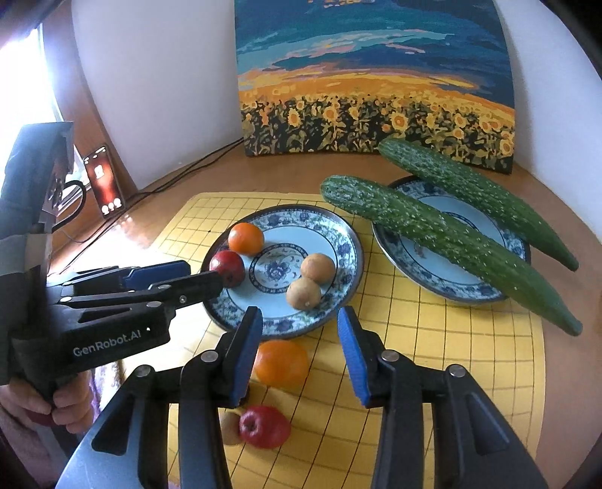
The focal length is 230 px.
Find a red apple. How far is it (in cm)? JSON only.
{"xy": [228, 267], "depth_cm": 18.6}
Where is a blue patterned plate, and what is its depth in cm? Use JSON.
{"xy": [338, 229], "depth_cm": 21.8}
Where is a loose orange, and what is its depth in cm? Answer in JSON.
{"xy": [281, 363], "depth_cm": 12.7}
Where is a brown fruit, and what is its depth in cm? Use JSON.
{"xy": [229, 427], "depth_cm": 10.8}
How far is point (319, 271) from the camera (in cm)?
17.4
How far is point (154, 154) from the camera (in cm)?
42.0
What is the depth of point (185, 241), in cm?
26.7
